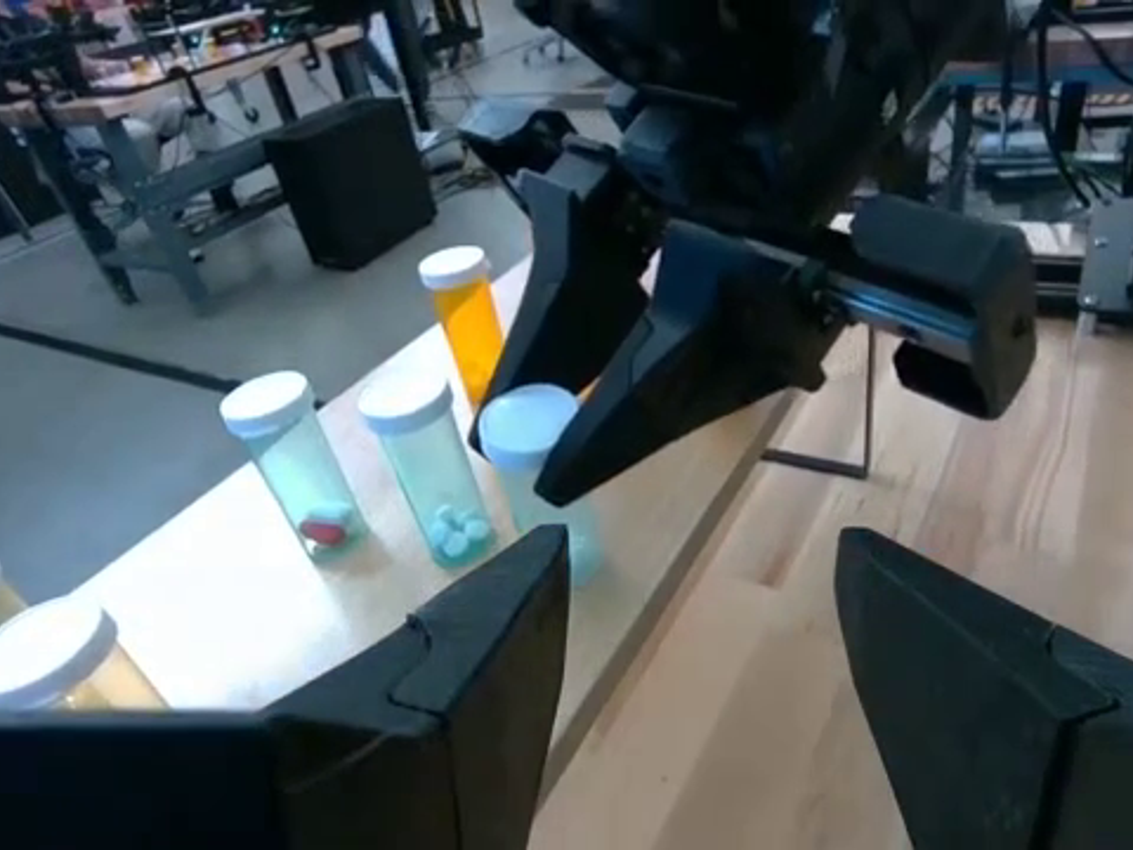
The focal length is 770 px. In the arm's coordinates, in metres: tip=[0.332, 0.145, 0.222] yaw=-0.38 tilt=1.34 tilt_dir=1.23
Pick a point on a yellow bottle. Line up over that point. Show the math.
Yellow bottle: at (456, 270)
Where the gripper would land: below the picture
Gap right in the picture ≈ -0.091 m
Gap up in the picture ≈ 0.203 m
Picture right, in the arm's axes = (cos(yaw), sin(yaw)) = (cos(-0.38), sin(-0.38)) = (0.929, -0.371)
Picture up, in the arm's axes = (-sin(yaw), cos(yaw)) = (0.371, 0.929)
Move = gap right × picture right + gap up × picture up = -0.091 × (0.929, -0.371) + 0.203 × (0.371, 0.929) = (-0.009, 0.222) m
Goal = tip + move = (0.332, 0.145) + (-0.009, 0.222) = (0.323, 0.367) m
Length of the move = √((-0.009)² + 0.222²) = 0.222 m
Lined up already (within 0.02 m)? 0.222 ≥ 0.02, so no
